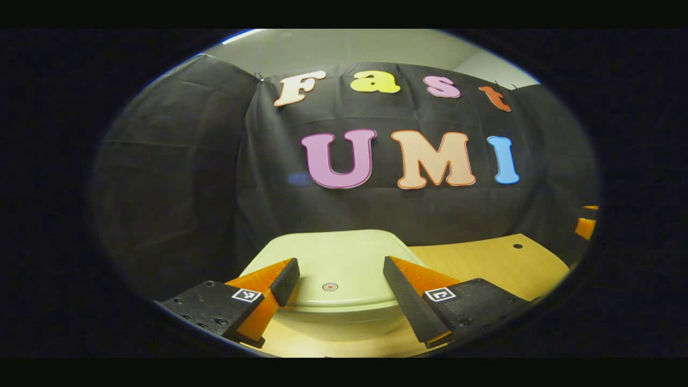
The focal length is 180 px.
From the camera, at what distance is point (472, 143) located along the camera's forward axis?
56.4 centimetres

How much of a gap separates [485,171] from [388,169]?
1.530 feet

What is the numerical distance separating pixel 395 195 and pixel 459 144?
39.3 centimetres

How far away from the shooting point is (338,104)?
2.255 feet

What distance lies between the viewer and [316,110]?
70.5 cm

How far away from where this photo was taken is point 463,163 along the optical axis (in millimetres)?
582

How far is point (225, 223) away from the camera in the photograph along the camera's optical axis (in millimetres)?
634

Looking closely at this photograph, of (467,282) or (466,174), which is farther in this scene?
(466,174)

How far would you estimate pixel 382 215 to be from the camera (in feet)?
2.33

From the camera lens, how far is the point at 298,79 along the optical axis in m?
0.75

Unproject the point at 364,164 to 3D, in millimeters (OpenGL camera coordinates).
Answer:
(82, 143, -671)

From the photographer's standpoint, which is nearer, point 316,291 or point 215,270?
point 316,291

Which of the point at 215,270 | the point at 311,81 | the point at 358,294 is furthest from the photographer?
the point at 311,81

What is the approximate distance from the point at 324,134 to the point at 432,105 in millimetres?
537

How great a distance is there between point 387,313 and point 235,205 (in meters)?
0.84

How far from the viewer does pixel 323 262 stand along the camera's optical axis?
18.4 cm

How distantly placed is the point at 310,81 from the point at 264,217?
2.905 ft

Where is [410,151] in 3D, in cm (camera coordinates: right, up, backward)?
(26.9, 20.1, -62.4)

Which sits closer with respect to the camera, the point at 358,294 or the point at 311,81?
the point at 358,294

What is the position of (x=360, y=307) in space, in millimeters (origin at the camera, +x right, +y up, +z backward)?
(14, -108, -114)

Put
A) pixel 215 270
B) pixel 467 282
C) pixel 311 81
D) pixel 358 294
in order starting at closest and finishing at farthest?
pixel 467 282, pixel 358 294, pixel 215 270, pixel 311 81

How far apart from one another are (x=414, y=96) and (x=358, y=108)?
28.9cm

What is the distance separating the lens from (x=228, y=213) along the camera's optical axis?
2.175 ft
